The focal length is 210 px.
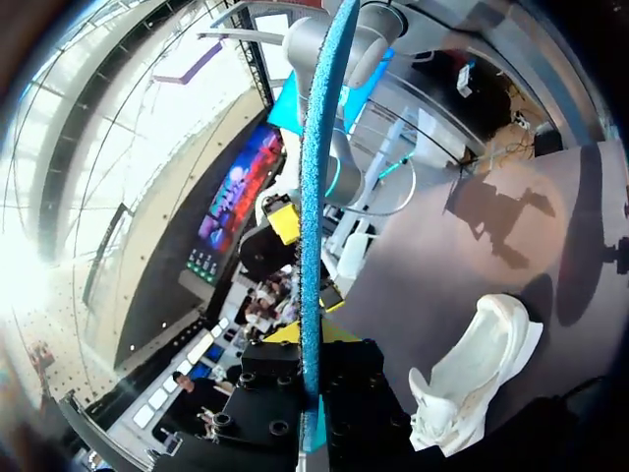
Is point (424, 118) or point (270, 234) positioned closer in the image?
point (270, 234)

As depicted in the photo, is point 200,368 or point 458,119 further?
point 200,368

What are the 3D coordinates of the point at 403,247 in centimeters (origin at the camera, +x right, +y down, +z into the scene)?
(32.8, 2.3, 70.3)

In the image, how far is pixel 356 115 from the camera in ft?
4.446

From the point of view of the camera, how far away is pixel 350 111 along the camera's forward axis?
134.4 centimetres

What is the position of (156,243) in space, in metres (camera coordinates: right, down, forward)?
(-4.497, 0.070, 4.776)

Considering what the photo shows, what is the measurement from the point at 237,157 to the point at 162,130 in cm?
279.0

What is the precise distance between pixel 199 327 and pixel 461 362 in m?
7.976

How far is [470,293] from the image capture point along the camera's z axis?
1.012 ft

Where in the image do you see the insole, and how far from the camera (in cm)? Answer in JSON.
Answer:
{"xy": [313, 196], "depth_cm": 5.9}

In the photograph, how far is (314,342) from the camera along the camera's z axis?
0.214 ft

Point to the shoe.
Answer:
[473,363]

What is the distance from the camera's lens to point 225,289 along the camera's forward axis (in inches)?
279.34

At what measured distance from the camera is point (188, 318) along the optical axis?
622.3 centimetres

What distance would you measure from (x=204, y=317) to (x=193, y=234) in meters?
3.044

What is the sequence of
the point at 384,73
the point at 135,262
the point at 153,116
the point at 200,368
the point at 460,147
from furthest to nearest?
the point at 200,368, the point at 135,262, the point at 153,116, the point at 460,147, the point at 384,73

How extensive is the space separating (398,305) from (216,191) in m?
6.687

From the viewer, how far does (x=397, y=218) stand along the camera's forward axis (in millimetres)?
895

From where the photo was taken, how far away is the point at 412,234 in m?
0.678
